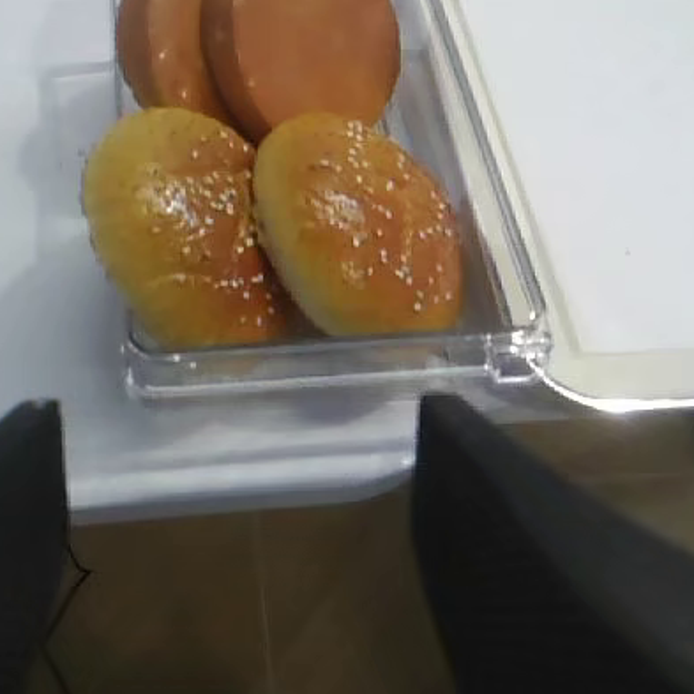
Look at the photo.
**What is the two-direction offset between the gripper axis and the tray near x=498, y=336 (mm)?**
right: 84 millimeters, then down: 42 millimeters

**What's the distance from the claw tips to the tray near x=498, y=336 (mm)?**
173 millimeters

